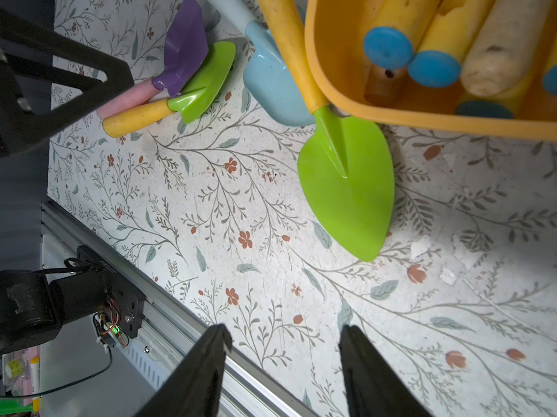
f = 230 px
1. Length of the straight line joining the surface at (328,15) and the surface at (297,170) in m?
0.107 metres.
2. Length of the straight line joining the surface at (103,318) and the surface at (449,47) in m?
0.529 metres.
3. Length of the straight line joining the surface at (281,152) and the surface at (523,289) in m?
0.191 metres.
4. Given 0.3 metres, is the surface at (390,307) nearer the camera than that?
Yes.
5. Quick one: the surface at (328,15) or the surface at (449,47), which is farther out from the camera?
The surface at (328,15).
